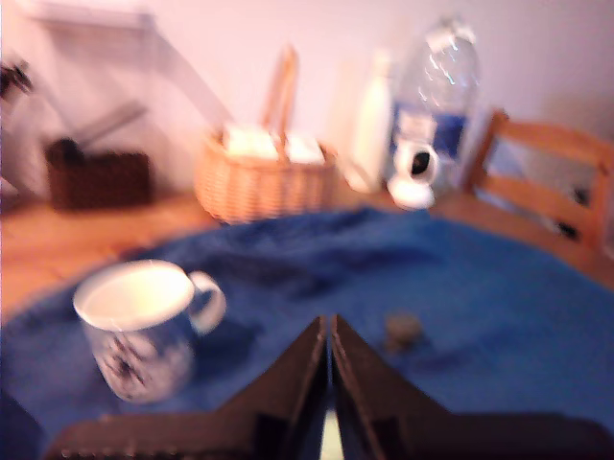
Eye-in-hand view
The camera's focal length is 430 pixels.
Who's closer to the camera, the spot at [128, 132] or the spot at [378, 316]? Answer in a sentence.
Answer:
It's the spot at [378, 316].
Give me the depth of the spot at [352, 203]. Measure in m. Answer in a sentence.
Answer:
It's 0.807 metres away.
What depth would a depth sensor at the camera report for the mug at [144, 326] (m)? Tell me briefly.
Answer:
About 0.313 metres from the camera.
